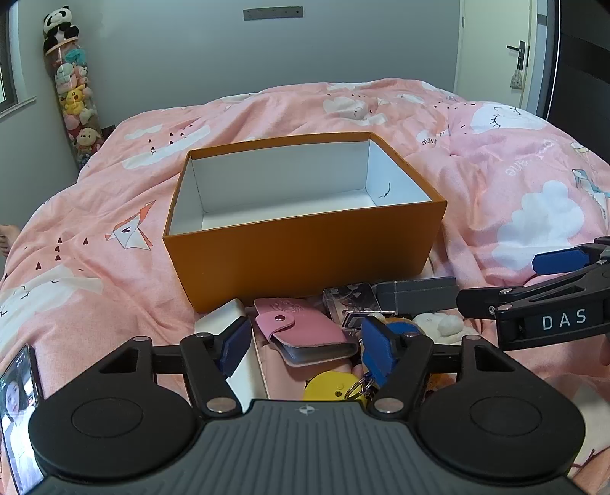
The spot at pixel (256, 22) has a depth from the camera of 1.525 metres.
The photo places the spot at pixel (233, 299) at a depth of 0.308 metres.
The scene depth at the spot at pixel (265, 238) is 0.264 metres.
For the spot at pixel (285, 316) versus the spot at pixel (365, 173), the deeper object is the spot at pixel (365, 173).
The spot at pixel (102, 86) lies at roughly 1.448 metres from the camera.
